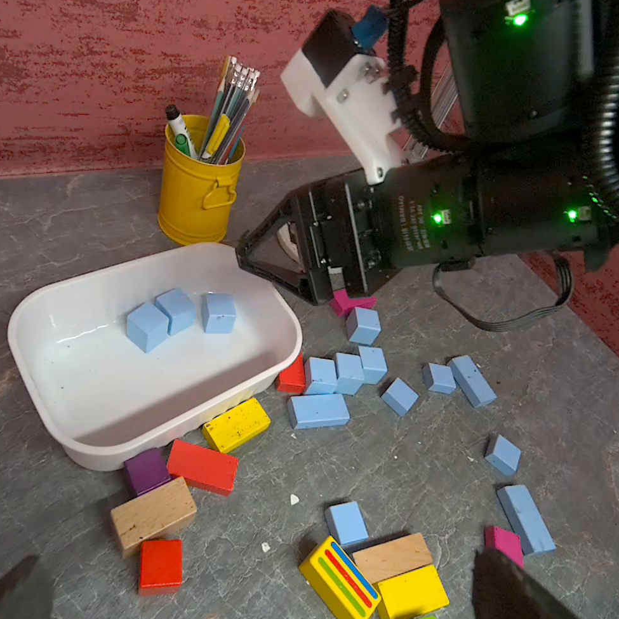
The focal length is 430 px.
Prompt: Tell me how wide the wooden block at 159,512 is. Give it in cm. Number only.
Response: 3.3

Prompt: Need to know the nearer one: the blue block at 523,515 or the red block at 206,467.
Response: red block

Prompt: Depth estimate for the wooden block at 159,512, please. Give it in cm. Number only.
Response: 32.8

